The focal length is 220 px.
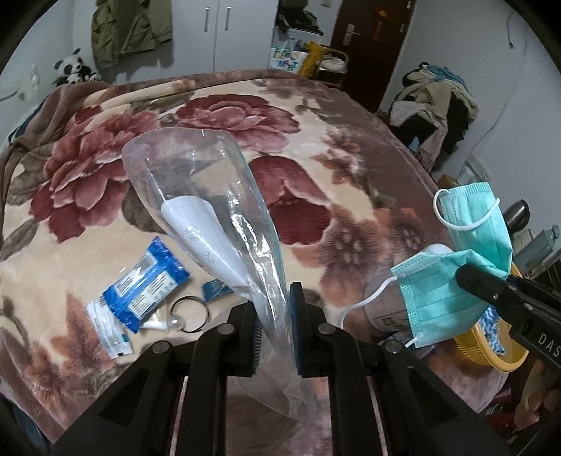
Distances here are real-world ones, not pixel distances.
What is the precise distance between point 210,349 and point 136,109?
848 millimetres

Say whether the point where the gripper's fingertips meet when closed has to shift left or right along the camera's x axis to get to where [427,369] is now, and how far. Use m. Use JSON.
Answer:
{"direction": "right", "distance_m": 0.049}

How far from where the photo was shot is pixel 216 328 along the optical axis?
77 millimetres

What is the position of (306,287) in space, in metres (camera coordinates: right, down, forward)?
(0.039, 0.077, 0.310)

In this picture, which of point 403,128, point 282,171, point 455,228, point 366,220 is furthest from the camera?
point 403,128

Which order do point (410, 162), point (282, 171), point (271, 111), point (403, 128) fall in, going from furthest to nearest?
1. point (403, 128)
2. point (271, 111)
3. point (410, 162)
4. point (282, 171)

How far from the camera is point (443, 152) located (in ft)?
4.467

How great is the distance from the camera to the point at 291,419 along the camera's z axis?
202 mm

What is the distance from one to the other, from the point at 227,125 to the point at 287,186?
1.030ft

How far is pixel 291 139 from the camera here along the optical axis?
1.835 ft

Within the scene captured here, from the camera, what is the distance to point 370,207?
43.3 centimetres

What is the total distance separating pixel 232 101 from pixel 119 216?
0.559 meters

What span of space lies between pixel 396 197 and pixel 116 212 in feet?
2.121

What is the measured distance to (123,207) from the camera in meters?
0.378

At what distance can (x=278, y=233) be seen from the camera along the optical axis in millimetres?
372

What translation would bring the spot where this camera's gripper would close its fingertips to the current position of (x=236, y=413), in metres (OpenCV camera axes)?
(-0.056, 0.194, 0.073)

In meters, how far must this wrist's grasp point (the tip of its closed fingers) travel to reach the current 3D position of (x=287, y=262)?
0.202

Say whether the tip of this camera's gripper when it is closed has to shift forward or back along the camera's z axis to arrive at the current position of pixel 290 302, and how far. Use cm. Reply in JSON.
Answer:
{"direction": "back", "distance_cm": 2.5}

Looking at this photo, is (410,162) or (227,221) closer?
(227,221)

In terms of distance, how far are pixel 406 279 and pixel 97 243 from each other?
0.484 meters

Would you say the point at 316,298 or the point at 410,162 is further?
the point at 410,162

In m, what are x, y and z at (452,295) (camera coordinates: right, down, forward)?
(0.132, 0.046, 0.122)

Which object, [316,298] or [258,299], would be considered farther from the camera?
[316,298]

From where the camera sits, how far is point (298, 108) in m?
0.695

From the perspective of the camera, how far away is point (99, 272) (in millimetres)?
270

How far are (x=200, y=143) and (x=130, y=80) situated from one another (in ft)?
5.691

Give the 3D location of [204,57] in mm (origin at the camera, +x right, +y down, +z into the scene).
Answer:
(-522, -1233, 1058)
